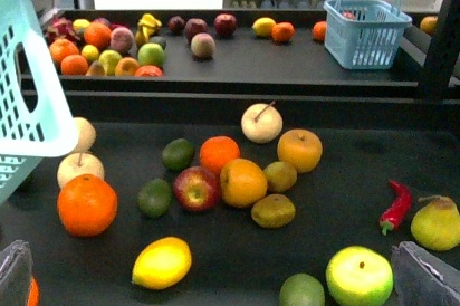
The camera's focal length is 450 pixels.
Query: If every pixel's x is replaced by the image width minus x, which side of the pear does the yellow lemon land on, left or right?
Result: right
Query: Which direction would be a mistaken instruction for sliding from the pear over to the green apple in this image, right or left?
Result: right
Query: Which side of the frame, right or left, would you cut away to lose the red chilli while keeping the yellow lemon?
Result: right
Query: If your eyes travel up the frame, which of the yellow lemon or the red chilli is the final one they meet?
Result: the red chilli
